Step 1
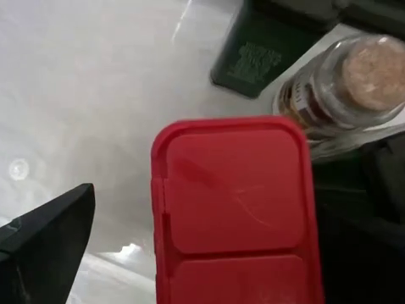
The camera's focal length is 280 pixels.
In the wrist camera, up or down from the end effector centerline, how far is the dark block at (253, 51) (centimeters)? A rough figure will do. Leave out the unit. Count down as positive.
-6
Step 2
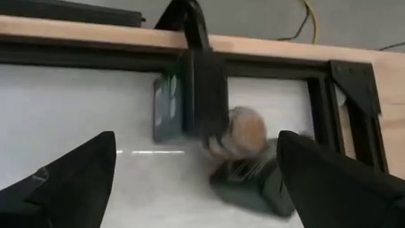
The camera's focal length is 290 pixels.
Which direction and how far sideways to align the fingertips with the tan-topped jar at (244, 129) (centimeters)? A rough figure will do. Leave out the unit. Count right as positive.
4
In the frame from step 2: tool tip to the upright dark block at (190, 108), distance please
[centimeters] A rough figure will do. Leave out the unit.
8
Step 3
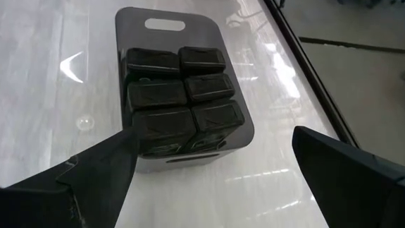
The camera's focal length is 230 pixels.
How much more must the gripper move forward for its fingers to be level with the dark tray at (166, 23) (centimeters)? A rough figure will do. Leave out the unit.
24
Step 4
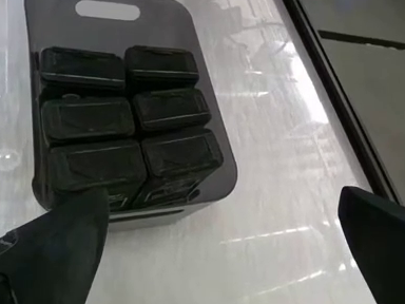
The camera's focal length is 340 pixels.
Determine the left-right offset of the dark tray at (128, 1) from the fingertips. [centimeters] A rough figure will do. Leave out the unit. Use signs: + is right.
-8
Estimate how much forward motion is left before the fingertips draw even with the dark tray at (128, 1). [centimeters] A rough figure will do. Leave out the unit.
24
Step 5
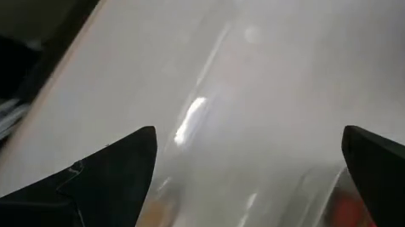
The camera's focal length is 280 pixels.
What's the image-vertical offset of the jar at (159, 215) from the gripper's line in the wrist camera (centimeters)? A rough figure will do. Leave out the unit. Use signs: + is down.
12
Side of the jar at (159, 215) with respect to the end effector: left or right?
left
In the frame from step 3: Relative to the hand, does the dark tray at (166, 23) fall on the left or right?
left
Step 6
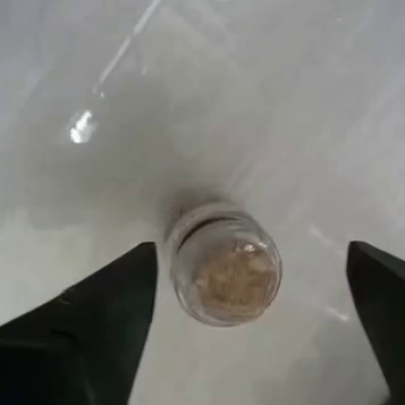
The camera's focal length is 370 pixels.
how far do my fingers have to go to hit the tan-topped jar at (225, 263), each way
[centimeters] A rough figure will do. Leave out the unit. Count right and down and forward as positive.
(-1, 1, 2)
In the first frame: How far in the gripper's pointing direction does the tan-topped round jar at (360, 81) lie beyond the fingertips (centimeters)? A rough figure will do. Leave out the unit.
1
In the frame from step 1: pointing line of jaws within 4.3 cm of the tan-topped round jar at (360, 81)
No
